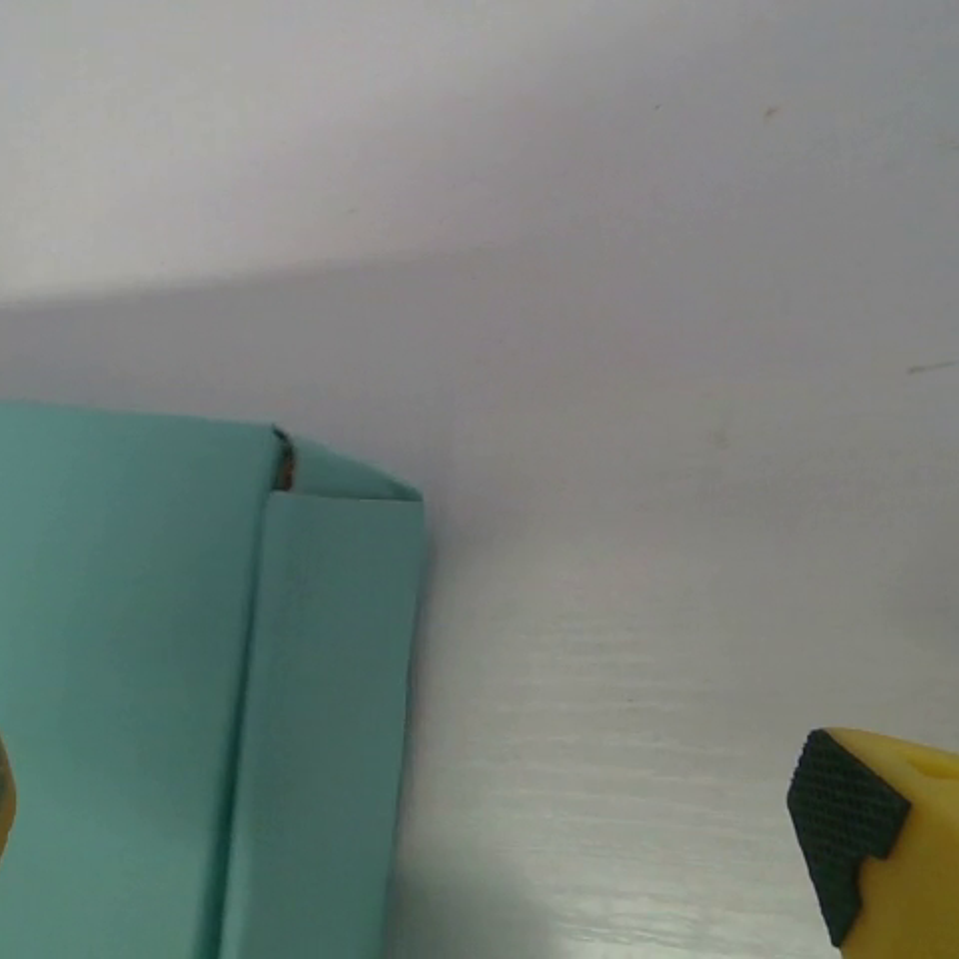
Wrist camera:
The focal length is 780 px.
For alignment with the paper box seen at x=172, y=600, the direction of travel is left.
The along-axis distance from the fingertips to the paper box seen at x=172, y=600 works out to 3.4 cm.
